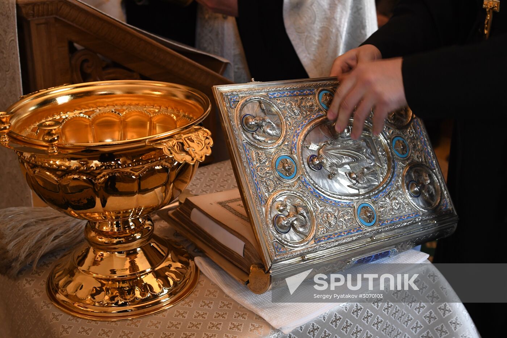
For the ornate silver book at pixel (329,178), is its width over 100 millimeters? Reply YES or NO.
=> YES
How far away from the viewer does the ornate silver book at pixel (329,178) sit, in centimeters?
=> Around 103.6 centimeters.
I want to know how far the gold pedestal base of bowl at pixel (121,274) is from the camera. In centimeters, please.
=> Depth: 99.4 centimeters.
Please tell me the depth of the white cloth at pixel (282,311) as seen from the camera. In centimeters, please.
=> Roughly 95.9 centimeters.
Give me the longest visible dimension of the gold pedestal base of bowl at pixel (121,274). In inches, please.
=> close to 8.1 inches
